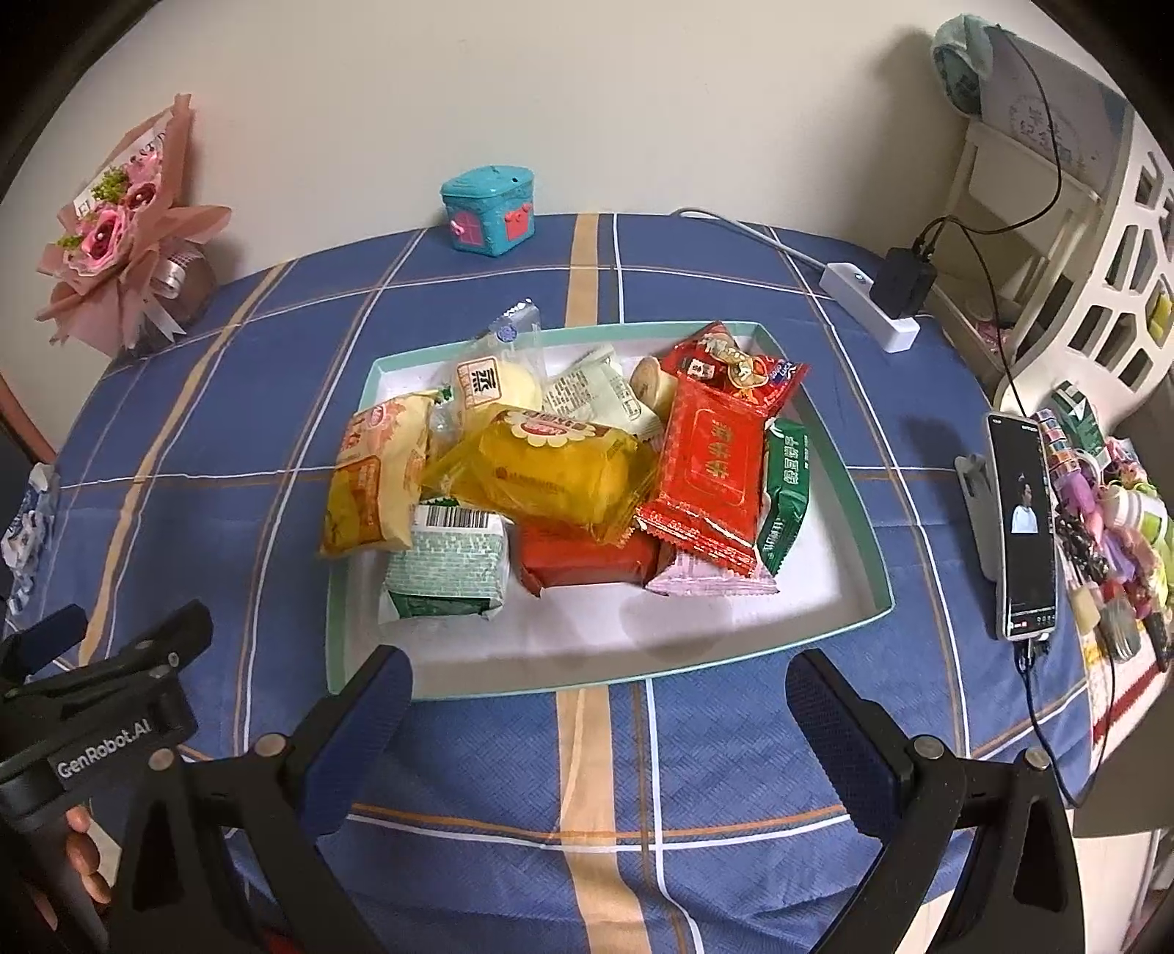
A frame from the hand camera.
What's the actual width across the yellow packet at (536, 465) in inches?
2.0 inches
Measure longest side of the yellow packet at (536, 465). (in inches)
3.7 inches
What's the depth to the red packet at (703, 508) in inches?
7.7 inches
